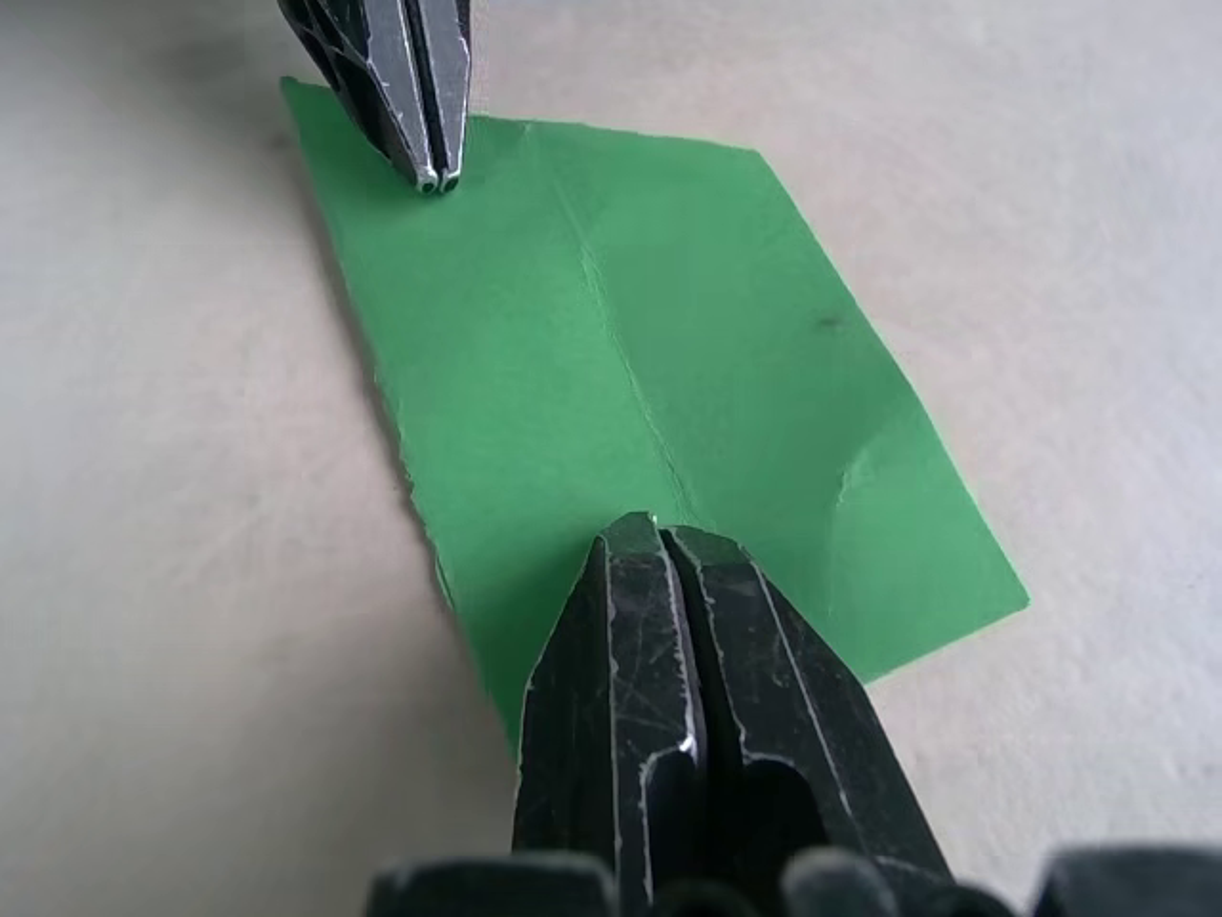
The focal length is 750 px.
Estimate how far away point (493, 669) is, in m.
0.098
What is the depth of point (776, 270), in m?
0.131
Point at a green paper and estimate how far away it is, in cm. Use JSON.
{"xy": [613, 329], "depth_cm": 12.5}
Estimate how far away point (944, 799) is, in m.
0.092
